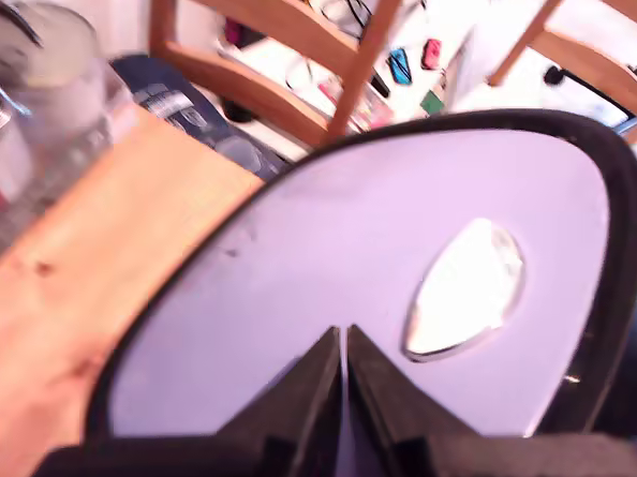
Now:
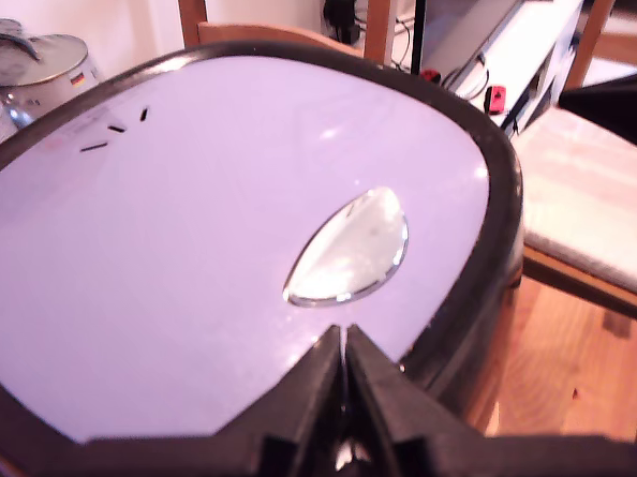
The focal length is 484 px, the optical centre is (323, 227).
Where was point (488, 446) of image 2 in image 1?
on the gripper
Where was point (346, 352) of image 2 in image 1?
on the gripper
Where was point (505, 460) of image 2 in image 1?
on the gripper
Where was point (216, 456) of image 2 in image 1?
on the gripper
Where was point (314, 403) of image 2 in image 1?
on the gripper
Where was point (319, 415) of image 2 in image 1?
on the gripper
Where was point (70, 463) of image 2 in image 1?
on the gripper
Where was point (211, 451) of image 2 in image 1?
on the gripper
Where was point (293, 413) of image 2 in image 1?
on the gripper
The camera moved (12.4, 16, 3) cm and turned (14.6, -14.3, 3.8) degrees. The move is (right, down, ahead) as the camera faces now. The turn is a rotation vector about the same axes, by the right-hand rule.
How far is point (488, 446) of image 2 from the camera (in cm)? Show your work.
Same point in image 1: it moves with the camera, so can't triangulate
Depth ≈ 5.5 cm
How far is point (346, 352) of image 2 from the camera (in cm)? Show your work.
Same point in image 1: it moves with the camera, so can't triangulate
Depth ≈ 11.5 cm
